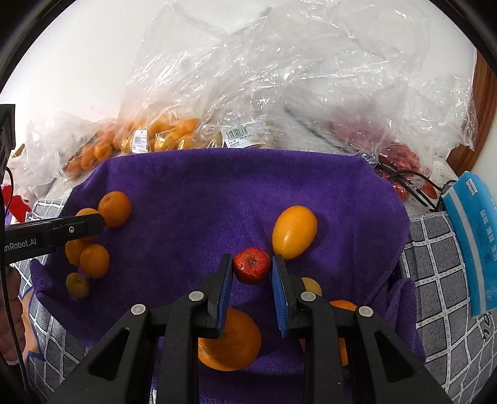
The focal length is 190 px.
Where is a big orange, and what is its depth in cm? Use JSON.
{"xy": [231, 342], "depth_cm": 8.4}
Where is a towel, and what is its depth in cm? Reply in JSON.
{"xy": [217, 186], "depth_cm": 19.5}
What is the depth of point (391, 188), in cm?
14.4
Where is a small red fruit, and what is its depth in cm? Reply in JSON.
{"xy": [252, 266], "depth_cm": 10.9}
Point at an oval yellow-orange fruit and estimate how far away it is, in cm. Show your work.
Position in the image: (295, 231)
Opposite edges: (275, 221), (312, 243)
Apparent span = sqrt((312 - 275)^2 + (243 - 221)^2) = 43 px
Real span ≈ 3.1 cm
Distance from the camera = focal length * real span / apparent span = 190 * 3.1 / 43 = 13.7 cm
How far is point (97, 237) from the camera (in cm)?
16.6
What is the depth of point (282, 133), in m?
0.197
